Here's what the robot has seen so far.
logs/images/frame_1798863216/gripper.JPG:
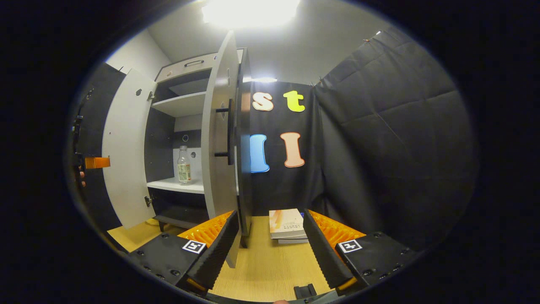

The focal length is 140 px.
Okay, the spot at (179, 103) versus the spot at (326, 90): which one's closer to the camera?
The spot at (179, 103)
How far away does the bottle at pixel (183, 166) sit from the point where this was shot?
53.9 centimeters
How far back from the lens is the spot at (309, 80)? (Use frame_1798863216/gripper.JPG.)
125.7 centimeters
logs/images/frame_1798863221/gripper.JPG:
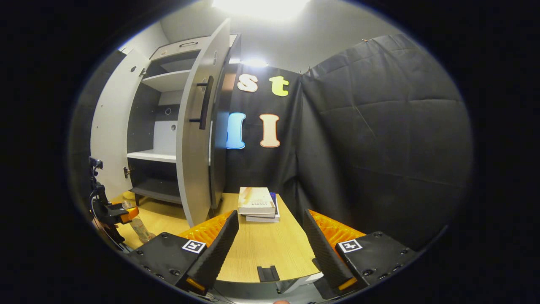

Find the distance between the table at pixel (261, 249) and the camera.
40.1 centimeters
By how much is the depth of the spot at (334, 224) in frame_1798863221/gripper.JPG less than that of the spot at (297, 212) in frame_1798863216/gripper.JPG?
60.4 centimeters
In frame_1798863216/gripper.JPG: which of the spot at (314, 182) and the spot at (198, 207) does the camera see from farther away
The spot at (314, 182)
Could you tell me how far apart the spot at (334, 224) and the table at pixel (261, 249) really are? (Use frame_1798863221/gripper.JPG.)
46.4 centimeters
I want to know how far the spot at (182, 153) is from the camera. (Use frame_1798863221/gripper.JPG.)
23.6 centimeters
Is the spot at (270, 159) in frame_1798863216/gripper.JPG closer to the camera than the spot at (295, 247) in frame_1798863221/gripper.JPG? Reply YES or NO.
NO
